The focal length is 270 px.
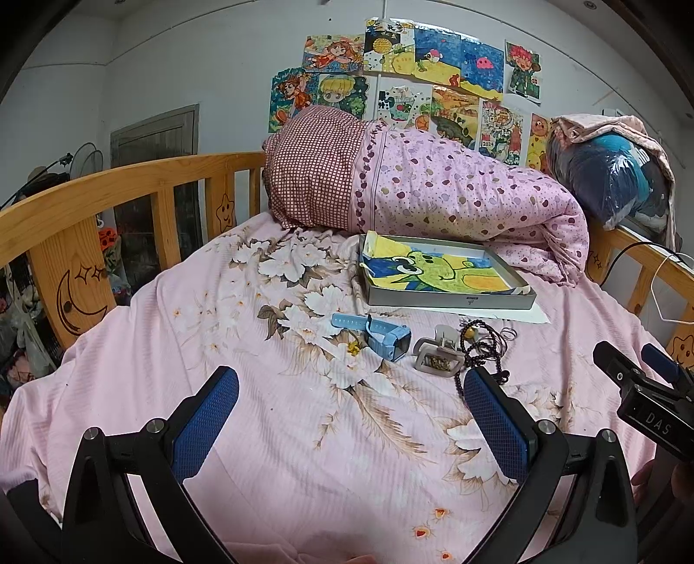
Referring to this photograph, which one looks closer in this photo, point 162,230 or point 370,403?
point 370,403

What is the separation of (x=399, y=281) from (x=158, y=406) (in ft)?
1.459

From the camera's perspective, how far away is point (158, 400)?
20.4cm

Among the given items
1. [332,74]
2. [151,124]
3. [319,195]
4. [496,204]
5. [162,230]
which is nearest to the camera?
[162,230]

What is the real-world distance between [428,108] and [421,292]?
3.758 feet

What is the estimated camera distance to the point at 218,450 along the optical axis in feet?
0.599

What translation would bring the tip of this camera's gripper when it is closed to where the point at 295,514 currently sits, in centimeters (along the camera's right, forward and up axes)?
(-4.0, 1.7, -13.4)

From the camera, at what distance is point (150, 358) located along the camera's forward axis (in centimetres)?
24.0

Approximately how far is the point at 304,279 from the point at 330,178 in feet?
1.015

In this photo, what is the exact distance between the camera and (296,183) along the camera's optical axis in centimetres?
63.7

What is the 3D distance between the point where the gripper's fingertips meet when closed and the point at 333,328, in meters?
0.239

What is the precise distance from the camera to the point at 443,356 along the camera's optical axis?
301 millimetres

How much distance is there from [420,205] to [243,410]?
22.17 inches

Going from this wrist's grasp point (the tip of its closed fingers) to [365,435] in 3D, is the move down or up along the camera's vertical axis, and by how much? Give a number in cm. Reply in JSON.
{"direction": "down", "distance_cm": 9.6}

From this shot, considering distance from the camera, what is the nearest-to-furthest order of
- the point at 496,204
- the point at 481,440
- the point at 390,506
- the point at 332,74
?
the point at 390,506 → the point at 481,440 → the point at 496,204 → the point at 332,74

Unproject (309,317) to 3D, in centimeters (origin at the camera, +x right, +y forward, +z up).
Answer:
(-5.6, 37.8, -3.6)

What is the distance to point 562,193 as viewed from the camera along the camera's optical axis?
0.488 metres

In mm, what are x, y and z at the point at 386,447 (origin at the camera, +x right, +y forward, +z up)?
(34, 209, -139)

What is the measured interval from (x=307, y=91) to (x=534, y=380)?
4.731 feet

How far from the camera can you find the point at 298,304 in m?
0.402

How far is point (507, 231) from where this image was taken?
640 mm

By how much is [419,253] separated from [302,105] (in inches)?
41.27

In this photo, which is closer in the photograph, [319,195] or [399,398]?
[399,398]

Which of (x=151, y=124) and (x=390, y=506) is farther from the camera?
(x=151, y=124)

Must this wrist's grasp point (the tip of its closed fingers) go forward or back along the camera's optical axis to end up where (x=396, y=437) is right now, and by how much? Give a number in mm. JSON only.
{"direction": "forward", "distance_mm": 88}

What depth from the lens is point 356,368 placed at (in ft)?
0.992

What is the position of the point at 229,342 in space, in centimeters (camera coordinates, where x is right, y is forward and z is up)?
(-15.3, 31.3, -6.3)
